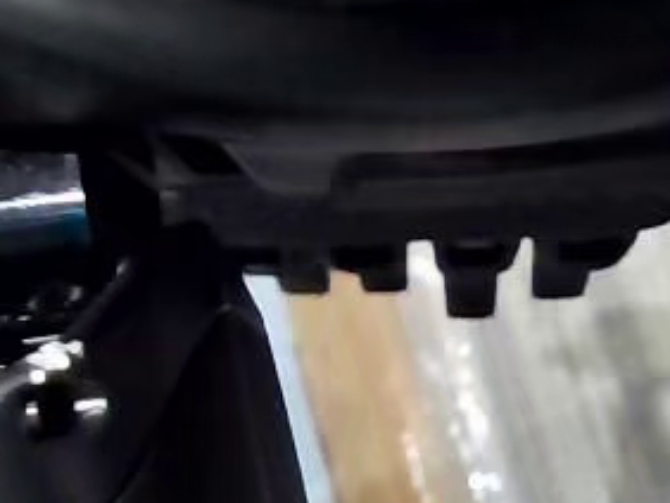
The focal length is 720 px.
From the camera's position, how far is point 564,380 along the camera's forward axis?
596 millimetres

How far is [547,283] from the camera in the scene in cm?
10.2

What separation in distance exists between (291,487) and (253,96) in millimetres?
45

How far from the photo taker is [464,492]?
0.611m

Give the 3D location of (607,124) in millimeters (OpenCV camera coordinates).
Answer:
(22, -10, 59)

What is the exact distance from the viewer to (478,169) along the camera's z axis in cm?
6.9

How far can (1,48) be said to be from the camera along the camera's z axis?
54 mm

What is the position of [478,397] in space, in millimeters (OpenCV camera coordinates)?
(127, 129, 622)

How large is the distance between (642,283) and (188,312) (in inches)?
22.60

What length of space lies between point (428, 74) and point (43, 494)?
4.1cm

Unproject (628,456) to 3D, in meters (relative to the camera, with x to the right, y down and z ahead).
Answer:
(0.241, 0.169, 0.571)

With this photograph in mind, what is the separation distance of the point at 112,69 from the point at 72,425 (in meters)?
0.026

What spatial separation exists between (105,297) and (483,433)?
1.967ft

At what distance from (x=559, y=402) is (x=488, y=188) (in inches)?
22.33

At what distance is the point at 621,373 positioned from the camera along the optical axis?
580 millimetres

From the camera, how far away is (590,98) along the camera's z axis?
56mm

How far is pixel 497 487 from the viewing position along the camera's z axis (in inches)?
23.99

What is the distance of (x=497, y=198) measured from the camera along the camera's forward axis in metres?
0.074
